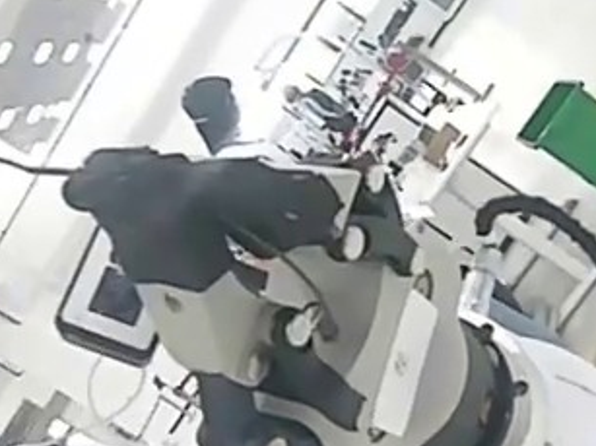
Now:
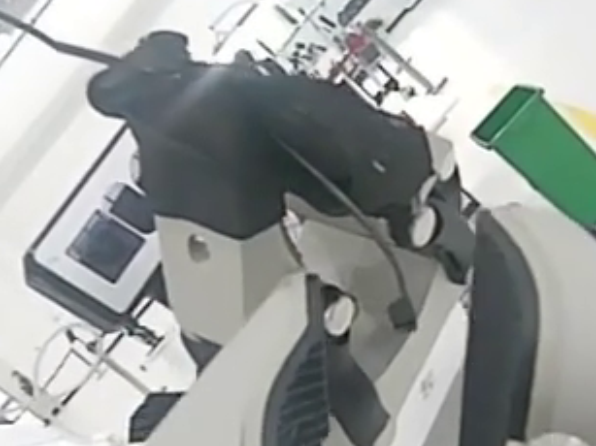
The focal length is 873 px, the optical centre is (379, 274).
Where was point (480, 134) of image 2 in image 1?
[526, 135]
